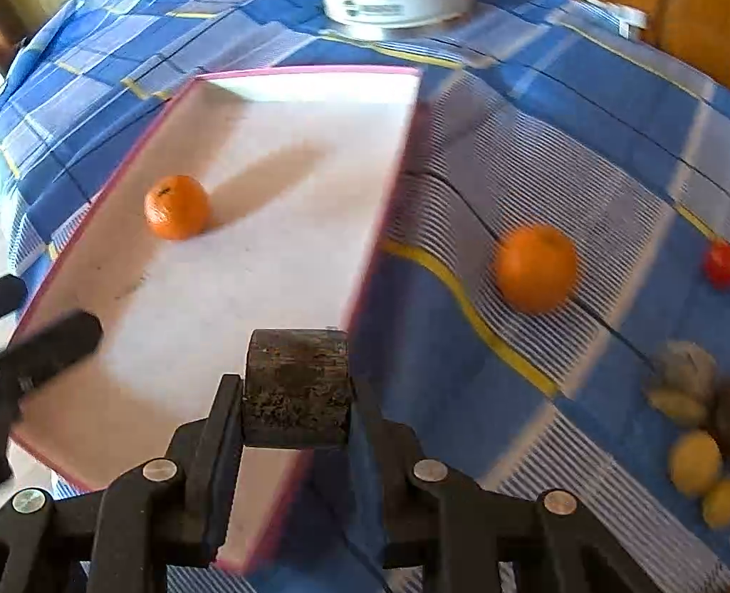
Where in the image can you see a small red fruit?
[723, 263]

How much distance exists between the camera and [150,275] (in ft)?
0.778

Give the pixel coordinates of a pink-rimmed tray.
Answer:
(372, 226)

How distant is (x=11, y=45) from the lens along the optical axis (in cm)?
154.3

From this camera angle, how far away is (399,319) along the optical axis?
18.9 cm

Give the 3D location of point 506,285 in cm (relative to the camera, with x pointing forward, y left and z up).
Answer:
(19.3, -6.5, 0.5)

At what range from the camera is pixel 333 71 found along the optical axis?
0.277 meters

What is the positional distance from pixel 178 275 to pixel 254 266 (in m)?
0.047

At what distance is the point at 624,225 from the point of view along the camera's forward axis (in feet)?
0.725

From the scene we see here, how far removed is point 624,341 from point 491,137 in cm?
14.9

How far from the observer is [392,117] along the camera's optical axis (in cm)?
27.6

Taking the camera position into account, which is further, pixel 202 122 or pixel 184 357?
pixel 202 122

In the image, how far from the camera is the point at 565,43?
0.309m

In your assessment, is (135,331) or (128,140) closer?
(135,331)

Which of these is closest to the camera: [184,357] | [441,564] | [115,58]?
[441,564]

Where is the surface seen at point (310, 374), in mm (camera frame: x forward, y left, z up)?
(112, 14, -20)

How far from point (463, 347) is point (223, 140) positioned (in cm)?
22.5

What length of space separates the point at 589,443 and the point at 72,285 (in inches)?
11.77

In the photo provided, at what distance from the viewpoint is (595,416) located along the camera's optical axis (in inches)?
6.84
